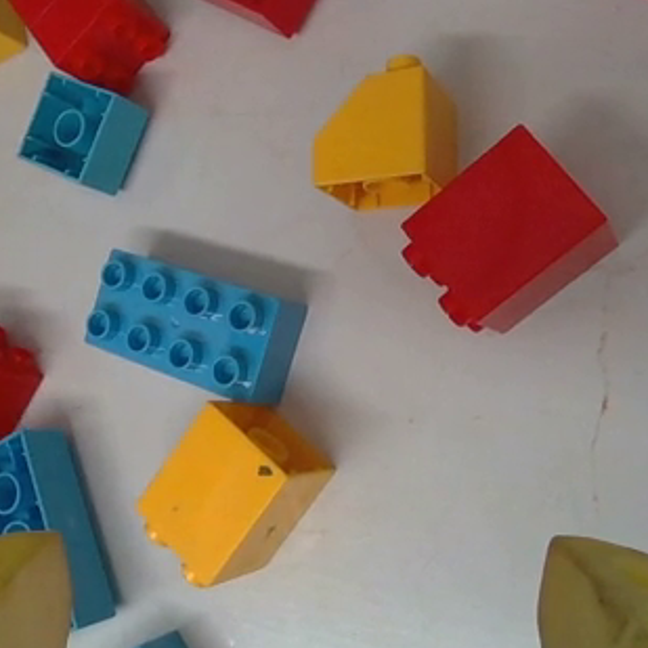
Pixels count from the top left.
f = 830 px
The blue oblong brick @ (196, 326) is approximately 30mm in width.
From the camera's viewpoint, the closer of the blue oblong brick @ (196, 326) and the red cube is the red cube.
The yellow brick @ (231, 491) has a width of 41mm.
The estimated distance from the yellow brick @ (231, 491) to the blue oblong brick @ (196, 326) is 52mm.
